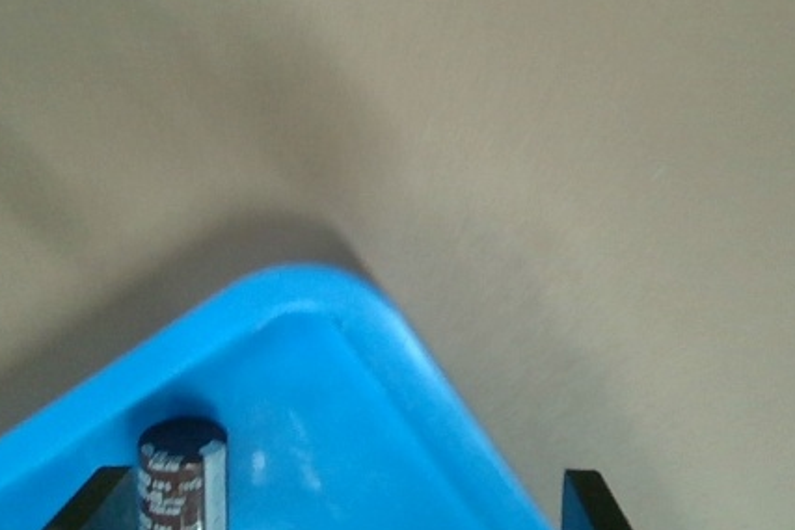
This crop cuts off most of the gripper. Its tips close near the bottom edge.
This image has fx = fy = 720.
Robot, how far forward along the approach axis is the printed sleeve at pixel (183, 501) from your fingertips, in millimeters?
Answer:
59 millimeters.
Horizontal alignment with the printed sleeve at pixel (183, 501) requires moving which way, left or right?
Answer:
Left.
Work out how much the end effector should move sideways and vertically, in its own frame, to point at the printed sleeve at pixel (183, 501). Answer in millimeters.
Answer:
56 millimeters to the left, 26 millimeters down.
